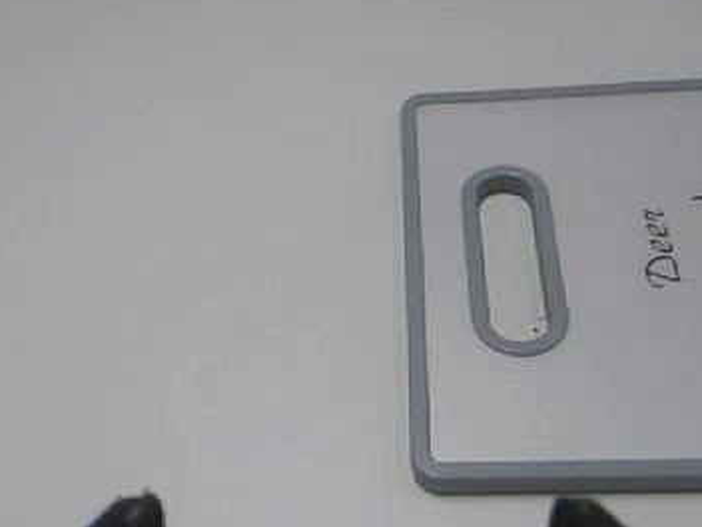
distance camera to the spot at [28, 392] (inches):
16.3
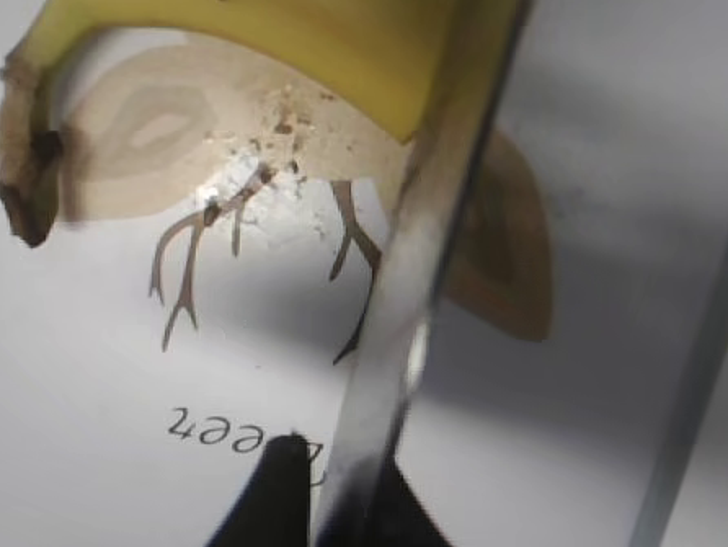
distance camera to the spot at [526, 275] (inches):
8.3
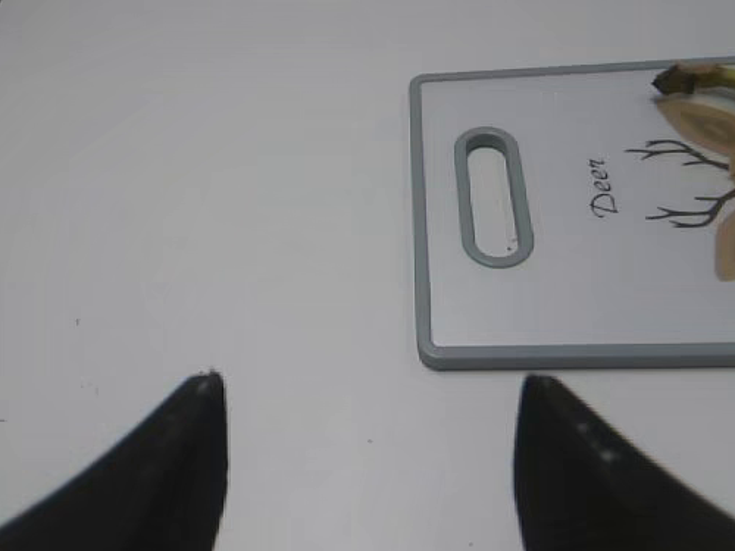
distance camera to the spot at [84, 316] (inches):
16.2
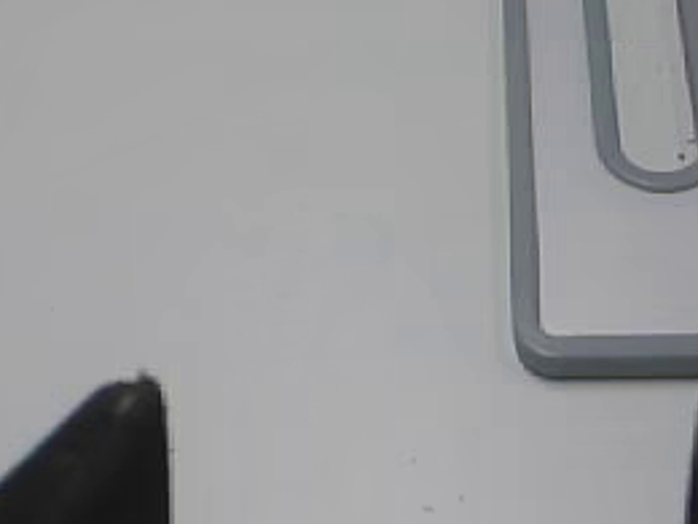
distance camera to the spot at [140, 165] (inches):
17.1
